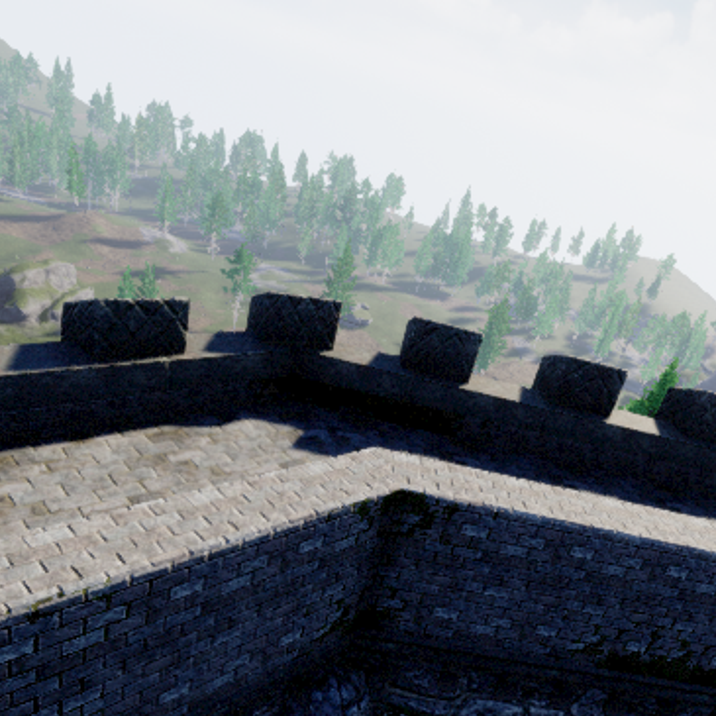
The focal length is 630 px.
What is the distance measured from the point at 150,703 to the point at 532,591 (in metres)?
5.07

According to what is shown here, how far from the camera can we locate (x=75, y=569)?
5782 mm

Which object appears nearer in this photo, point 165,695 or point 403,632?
point 165,695

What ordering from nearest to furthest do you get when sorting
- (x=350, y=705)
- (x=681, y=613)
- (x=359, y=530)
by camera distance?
(x=359, y=530)
(x=681, y=613)
(x=350, y=705)

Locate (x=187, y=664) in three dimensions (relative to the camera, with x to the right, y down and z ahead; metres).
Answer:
(-1.83, 3.35, 6.82)

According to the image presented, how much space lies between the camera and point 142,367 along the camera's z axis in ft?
32.7

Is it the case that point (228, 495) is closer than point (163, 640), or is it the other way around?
point (163, 640)

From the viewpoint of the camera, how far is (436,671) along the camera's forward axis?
979 cm

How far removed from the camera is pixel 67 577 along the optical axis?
5678mm

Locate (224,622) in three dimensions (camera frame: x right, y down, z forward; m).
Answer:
(-1.45, 2.96, 6.94)

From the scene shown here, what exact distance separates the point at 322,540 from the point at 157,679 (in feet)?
7.31

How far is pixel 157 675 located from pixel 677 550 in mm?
6785

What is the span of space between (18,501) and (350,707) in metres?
5.49

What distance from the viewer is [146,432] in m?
10.1

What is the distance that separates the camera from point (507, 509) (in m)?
8.11

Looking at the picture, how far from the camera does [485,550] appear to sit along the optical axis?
832 cm

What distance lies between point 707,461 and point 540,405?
3781mm

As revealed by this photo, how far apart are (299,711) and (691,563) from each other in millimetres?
6267

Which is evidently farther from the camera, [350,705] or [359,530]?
[350,705]

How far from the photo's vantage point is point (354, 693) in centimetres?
950

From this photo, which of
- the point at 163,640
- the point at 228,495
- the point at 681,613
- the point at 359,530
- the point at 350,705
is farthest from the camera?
the point at 350,705

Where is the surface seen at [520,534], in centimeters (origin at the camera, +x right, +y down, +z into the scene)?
(225, 244, 820)

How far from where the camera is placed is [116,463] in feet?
30.1
